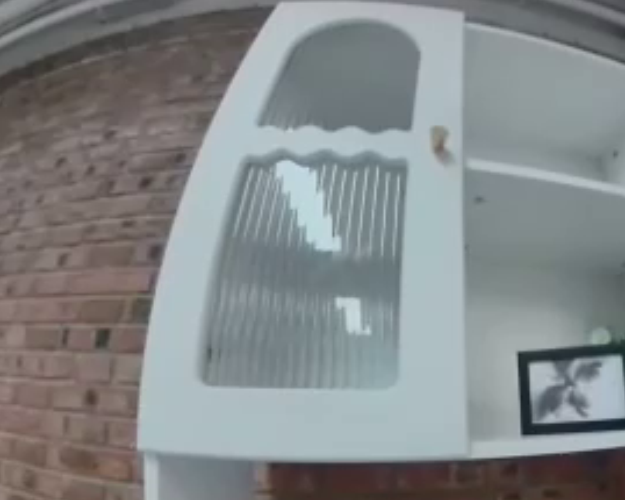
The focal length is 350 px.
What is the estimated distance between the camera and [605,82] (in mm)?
505

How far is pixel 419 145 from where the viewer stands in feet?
1.302

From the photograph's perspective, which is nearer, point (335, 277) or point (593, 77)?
point (335, 277)

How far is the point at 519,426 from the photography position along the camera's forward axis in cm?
43.1

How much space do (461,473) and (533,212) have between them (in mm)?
451

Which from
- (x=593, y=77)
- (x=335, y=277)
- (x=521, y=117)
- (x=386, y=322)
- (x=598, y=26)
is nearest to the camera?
(x=386, y=322)

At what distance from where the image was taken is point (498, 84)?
60.4cm

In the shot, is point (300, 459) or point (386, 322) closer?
point (300, 459)

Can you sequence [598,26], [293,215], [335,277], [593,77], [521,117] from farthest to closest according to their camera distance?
[598,26] → [521,117] → [593,77] → [293,215] → [335,277]

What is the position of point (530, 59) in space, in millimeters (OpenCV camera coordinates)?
(339, -366, 538)

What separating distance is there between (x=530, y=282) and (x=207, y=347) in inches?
20.23

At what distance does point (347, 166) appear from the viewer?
1.339ft

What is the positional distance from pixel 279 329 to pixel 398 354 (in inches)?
4.41

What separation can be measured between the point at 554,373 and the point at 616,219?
0.829 ft

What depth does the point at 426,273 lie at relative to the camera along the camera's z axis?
1.054 feet

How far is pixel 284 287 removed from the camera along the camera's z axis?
356mm

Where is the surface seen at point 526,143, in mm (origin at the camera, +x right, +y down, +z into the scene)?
(432, -260, 683)

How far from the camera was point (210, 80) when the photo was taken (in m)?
1.071

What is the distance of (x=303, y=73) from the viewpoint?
0.500 m

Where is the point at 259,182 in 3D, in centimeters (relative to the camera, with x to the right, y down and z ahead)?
(-5.9, -7.3, 42.4)

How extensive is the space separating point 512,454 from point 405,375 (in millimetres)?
127

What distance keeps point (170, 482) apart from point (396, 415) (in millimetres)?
234

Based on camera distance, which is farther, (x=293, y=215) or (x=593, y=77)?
(x=593, y=77)
